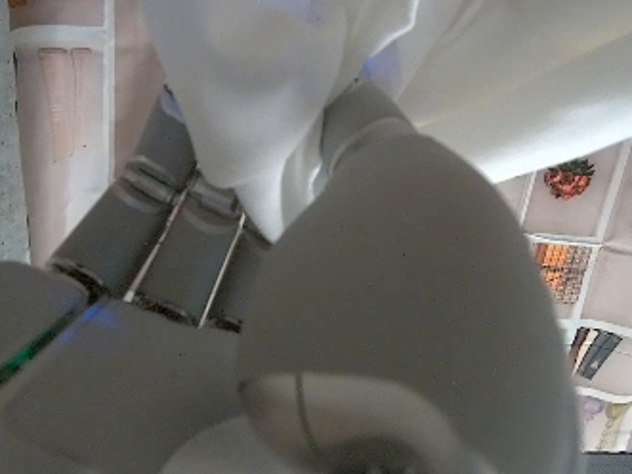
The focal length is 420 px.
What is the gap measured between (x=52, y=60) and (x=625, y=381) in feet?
3.725

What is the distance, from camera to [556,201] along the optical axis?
0.747m

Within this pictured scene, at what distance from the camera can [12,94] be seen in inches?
30.78

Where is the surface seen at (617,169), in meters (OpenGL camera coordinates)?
(0.529, 0.111, -0.753)

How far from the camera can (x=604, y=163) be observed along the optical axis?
74.4cm

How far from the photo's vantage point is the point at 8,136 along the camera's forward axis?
2.592ft

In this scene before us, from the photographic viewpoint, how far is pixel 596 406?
90.4 centimetres

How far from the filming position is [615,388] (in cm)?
89.4

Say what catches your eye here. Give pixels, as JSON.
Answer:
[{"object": "napkin", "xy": [335, 2]}]

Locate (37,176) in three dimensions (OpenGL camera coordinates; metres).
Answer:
(-0.367, 0.073, -0.545)

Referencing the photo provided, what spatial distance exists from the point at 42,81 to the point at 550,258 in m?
0.840

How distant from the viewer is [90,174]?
0.616m

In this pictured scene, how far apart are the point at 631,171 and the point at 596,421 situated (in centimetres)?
49.3

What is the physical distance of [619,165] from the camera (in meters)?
0.751
